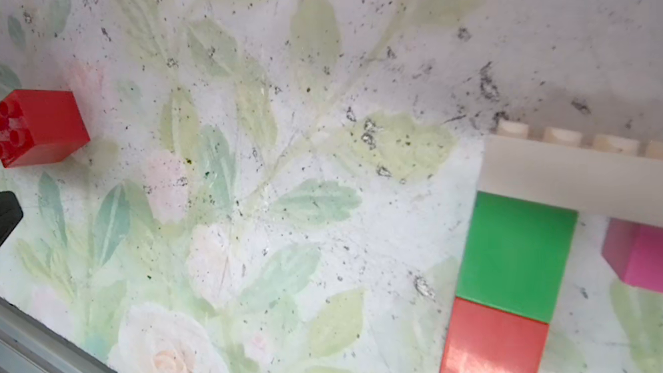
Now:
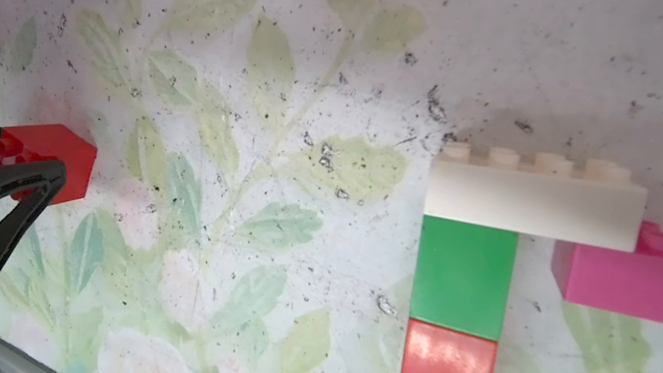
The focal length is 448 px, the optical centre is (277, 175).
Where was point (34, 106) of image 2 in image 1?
[65, 74]
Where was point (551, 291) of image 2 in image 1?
[601, 276]
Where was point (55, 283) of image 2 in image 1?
[78, 254]
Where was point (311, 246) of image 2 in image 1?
[347, 224]
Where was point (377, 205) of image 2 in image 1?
[420, 184]
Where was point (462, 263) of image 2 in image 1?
[516, 241]
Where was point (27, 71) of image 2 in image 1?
[59, 38]
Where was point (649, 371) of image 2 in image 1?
out of view
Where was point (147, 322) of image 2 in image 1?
[172, 297]
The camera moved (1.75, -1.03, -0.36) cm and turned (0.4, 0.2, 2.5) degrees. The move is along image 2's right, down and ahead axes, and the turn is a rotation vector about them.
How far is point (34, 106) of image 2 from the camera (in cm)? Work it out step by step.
Same point in image 1: (65, 74)
Lens distortion: small, but non-square pixels can throw off triangulation
Depth by eye ≈ 28.4 cm
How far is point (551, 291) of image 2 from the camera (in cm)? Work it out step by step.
Same point in image 1: (601, 276)
Lens distortion: small, but non-square pixels can throw off triangulation
Depth by eye ≈ 17.8 cm
